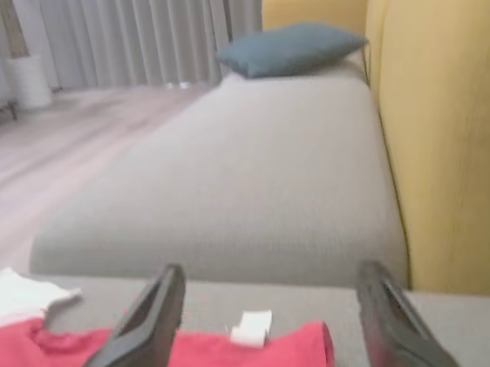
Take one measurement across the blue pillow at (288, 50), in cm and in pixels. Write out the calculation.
Physical span ≈ 50.6 cm
Edge pixels: (226, 65), (358, 35)
Span in the image = √((358 − 226)² + (65 − 35)²) = 135 px
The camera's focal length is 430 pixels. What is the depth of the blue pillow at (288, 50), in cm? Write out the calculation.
Depth = focal length × physical span ÷ span in the image = 430 × 50.6 ÷ 135 = 161.2 cm
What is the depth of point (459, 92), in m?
0.406
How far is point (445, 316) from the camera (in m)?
0.362
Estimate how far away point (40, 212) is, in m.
1.533
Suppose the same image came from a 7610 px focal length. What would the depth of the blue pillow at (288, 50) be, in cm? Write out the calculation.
Depth = focal length × physical span ÷ span in the image = 7610 × 50.6 ÷ 135 = 2852.3 cm
